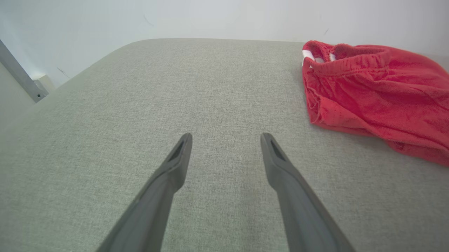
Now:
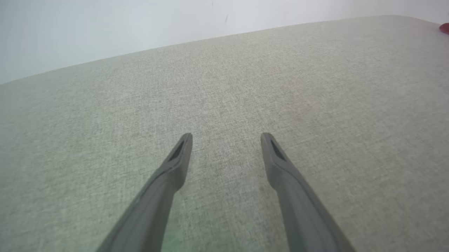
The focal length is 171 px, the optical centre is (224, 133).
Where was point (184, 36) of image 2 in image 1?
[290, 37]
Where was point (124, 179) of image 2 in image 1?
[284, 95]
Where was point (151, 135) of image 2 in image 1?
[295, 82]
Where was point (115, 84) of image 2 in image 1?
[263, 54]
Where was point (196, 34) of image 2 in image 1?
[300, 37]
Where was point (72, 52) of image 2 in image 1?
[208, 30]
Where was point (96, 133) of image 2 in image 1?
[263, 74]
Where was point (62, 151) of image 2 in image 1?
[247, 77]
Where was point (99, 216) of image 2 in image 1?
[275, 104]
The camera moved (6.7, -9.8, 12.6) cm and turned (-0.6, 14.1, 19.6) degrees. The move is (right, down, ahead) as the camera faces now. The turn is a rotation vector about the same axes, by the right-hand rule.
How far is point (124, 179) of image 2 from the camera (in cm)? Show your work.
Same point in image 1: (284, 95)
Lens distortion: small
Corrected for the turn = (284, 95) rotated by (0.6, -14.1, -19.6) degrees = (225, 85)
Parallax in x = 225 − 124 = 101 px
Pixels from centre = 225 − 224 = 1 px
Depth = (focal length × move right − pixels from centre × move ahead) / parallax = (171 × 6.7 − 1 × 12.6) / 101 = (1145.7 − 12.6) / 101 = 1133.1 / 101 = 11.2 cm
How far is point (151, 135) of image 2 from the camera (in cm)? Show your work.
Same point in image 1: (295, 82)
Lens distortion: small
Corrected for the turn = (295, 82) rotated by (0.6, -14.1, -19.6) degrees = (230, 70)
Parallax in x = 230 − 151 = 79 px
Pixels from centre = 230 − 224 = 6 px
Depth = (focal length × move right − pixels from centre × move ahead) / parallax = (171 × 6.7 − 6 × 12.6) / 79 = (1145.7 − 75.6) / 79 = 1070.1 / 79 = 13.5 cm
